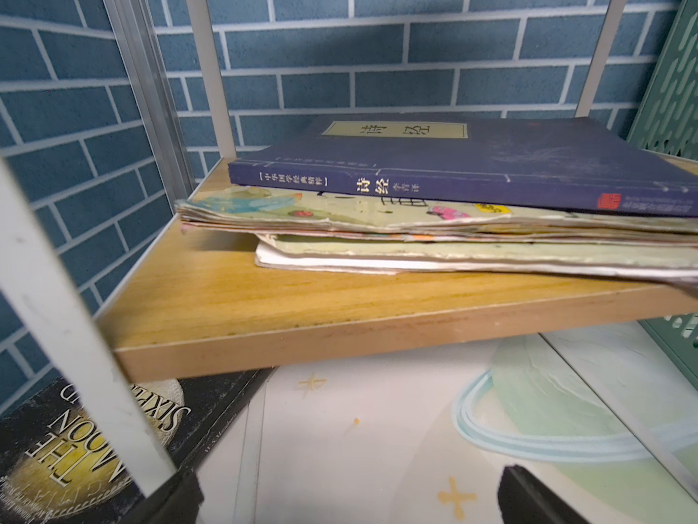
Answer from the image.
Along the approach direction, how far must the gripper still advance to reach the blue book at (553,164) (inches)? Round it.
3 inches
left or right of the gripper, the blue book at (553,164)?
Right
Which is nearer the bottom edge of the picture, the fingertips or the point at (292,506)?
The point at (292,506)
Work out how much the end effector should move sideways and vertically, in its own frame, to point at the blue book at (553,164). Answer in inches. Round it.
Right 3 inches, up 3 inches
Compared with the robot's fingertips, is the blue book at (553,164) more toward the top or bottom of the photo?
Top
